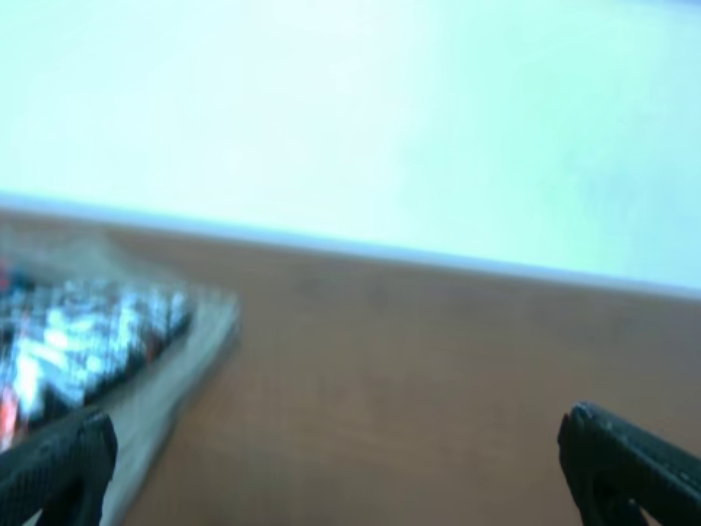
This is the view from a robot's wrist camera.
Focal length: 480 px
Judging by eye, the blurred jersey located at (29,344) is 270 millimeters from the camera.
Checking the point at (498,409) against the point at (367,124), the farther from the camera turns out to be the point at (367,124).
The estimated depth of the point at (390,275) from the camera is 623 millimeters.
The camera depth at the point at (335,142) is 588 millimeters.
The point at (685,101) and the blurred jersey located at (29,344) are 681 millimeters apart.
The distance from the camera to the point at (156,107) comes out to 581 millimeters.
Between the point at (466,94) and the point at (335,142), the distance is 165 millimeters.
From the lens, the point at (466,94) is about 555 millimeters away.
